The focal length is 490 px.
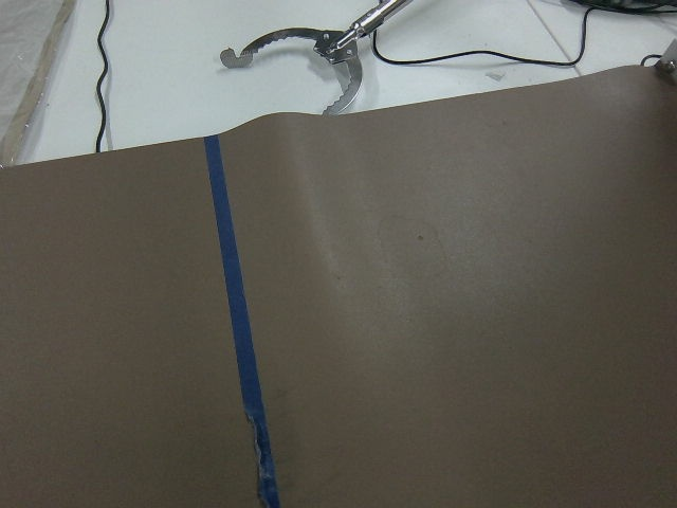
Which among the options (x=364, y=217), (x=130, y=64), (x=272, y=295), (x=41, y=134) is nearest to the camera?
(x=272, y=295)

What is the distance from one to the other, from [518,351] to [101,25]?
580mm

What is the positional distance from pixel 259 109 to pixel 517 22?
13.53 inches

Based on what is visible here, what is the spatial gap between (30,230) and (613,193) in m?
0.389

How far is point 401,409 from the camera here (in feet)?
0.866

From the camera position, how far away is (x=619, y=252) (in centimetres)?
31.7

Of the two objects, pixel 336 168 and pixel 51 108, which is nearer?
pixel 336 168

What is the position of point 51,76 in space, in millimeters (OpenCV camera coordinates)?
(-310, -194, 528)

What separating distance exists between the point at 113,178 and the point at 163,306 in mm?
106

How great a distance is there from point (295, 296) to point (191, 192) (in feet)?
0.347

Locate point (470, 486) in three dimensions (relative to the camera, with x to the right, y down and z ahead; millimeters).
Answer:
(66, 115, 246)

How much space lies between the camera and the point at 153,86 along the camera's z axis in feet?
1.734

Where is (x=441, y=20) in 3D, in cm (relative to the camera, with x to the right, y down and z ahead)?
(12.6, -28.9, 60.2)

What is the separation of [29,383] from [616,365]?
32.6 cm

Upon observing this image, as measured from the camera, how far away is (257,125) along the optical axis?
36.0 centimetres

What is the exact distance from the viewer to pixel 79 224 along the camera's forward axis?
0.316 m

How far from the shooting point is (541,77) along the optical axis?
1.836 ft

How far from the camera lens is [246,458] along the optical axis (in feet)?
0.819

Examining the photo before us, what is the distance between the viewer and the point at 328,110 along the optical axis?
0.508m

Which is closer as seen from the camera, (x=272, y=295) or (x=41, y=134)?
(x=272, y=295)

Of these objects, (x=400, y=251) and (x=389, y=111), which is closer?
(x=400, y=251)

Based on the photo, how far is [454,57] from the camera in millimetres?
571

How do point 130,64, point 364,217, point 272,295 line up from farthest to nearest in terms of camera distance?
point 130,64 > point 364,217 > point 272,295
